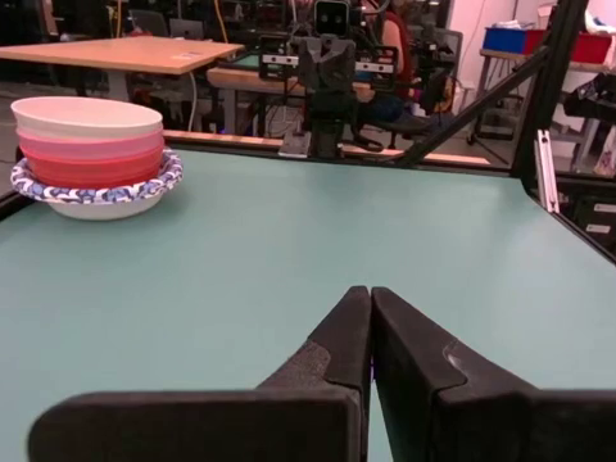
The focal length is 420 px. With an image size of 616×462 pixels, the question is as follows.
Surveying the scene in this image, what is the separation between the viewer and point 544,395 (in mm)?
34

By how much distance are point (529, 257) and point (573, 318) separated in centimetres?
12.4

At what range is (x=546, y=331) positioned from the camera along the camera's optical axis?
367mm

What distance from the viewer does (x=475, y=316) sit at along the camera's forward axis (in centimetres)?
38.0

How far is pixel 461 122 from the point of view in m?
0.711

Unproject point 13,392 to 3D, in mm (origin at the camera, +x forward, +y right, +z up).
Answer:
(272, -187, -103)

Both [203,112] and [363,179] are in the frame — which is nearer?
[363,179]

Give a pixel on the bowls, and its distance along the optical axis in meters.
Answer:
(93, 152), 0.465 meters

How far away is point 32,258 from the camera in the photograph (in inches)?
16.66

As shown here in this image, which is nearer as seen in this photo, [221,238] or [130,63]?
[221,238]

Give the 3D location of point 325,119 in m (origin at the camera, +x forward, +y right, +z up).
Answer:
(0.724, 0.031, 0.193)

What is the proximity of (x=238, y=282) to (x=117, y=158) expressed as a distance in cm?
21.1

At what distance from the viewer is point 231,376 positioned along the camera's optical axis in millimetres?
297

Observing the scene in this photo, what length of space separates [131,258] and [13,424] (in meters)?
0.203

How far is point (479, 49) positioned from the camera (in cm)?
492.8

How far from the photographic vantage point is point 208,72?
2254 mm

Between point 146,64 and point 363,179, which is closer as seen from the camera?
point 363,179

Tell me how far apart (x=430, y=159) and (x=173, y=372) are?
2.090ft
